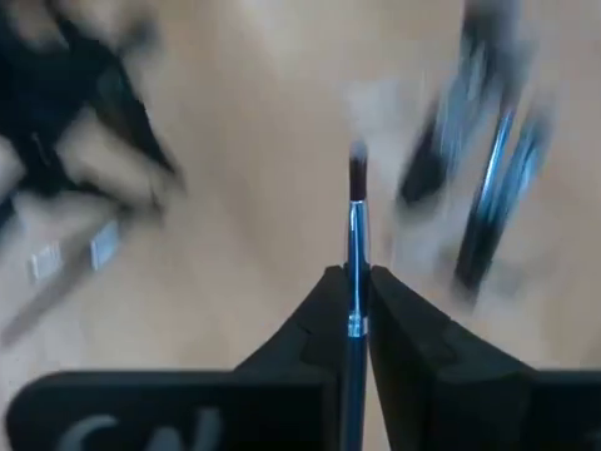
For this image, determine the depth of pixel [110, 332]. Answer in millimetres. The camera is 340mm from pixel [110, 332].
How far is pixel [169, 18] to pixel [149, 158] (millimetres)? About 157mm.
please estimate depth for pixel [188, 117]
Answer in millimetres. Pixel [188, 117] sits about 362mm away.
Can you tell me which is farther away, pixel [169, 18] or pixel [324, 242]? Probably pixel [169, 18].
